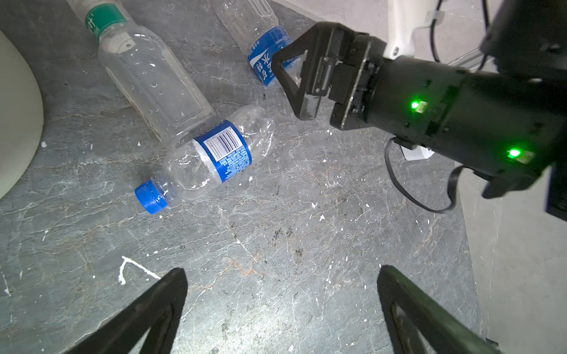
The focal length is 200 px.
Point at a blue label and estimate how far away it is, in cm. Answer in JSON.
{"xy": [223, 143], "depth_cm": 20.8}
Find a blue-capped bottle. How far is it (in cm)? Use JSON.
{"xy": [211, 157], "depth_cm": 20.1}
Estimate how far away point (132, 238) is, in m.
0.205
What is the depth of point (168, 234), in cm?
22.0
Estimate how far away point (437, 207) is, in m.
0.495
